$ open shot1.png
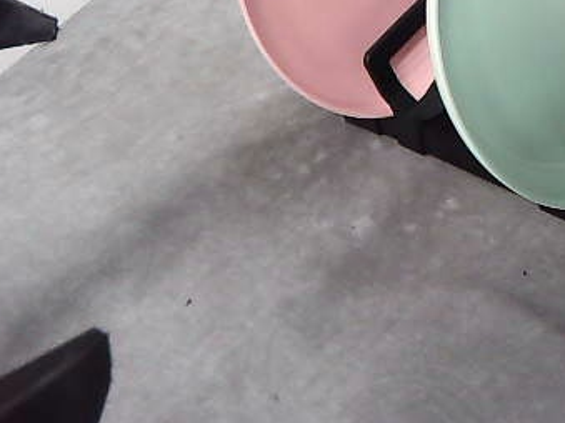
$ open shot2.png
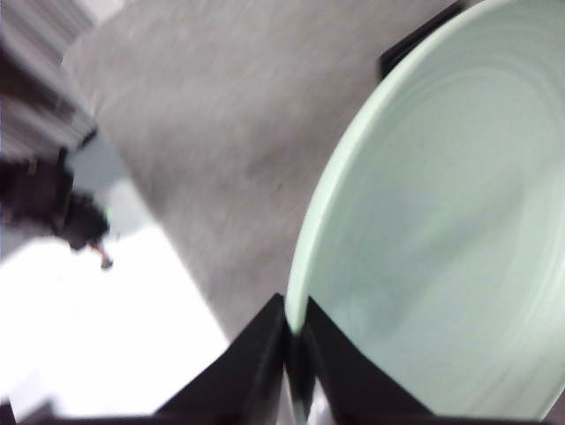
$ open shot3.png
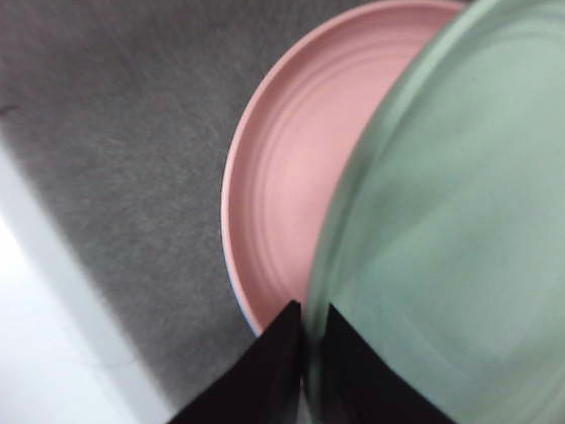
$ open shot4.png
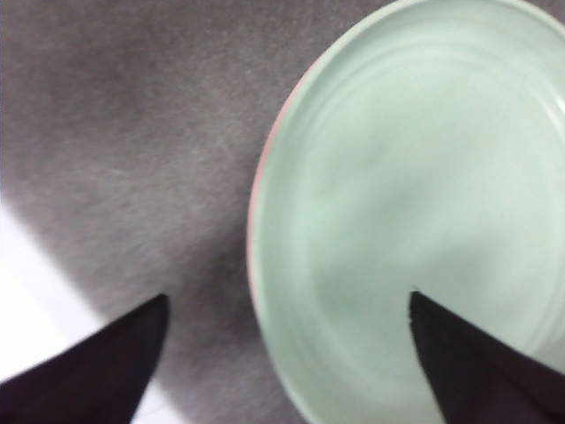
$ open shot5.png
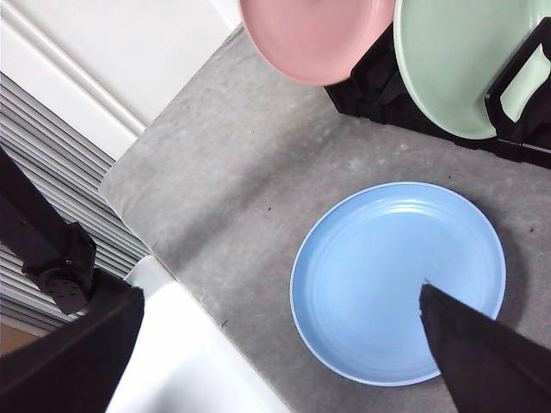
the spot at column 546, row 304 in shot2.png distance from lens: 19.5 cm
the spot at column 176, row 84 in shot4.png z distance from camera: 17.2 cm
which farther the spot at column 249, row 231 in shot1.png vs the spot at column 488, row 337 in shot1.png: the spot at column 249, row 231 in shot1.png
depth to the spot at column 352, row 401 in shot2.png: 6.9 cm
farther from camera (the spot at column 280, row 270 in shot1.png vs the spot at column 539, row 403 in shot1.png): the spot at column 280, row 270 in shot1.png
